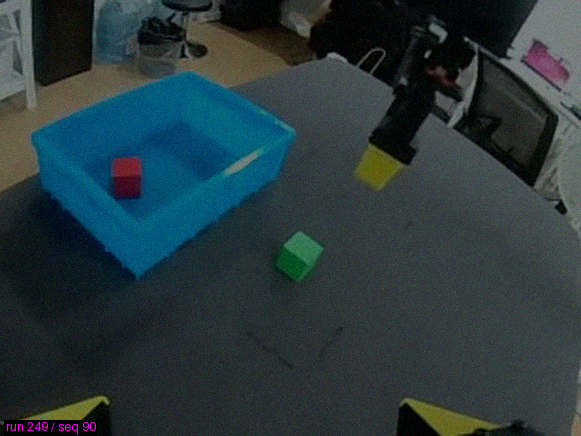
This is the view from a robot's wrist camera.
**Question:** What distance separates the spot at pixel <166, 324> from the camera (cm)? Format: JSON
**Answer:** {"value_cm": 30.3}

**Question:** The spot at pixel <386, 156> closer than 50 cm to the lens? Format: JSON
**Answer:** {"value": true}

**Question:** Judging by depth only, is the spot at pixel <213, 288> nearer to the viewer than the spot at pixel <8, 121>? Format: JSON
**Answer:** {"value": true}

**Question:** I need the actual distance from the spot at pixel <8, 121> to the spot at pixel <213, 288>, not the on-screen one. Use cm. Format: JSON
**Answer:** {"value_cm": 167.5}

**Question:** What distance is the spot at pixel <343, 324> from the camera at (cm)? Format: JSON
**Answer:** {"value_cm": 35.7}

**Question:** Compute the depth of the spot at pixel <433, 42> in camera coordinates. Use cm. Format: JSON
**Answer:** {"value_cm": 19.4}

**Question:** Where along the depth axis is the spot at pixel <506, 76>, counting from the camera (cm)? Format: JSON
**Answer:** {"value_cm": 126.5}

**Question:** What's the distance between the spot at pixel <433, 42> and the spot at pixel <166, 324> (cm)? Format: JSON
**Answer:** {"value_cm": 28.0}

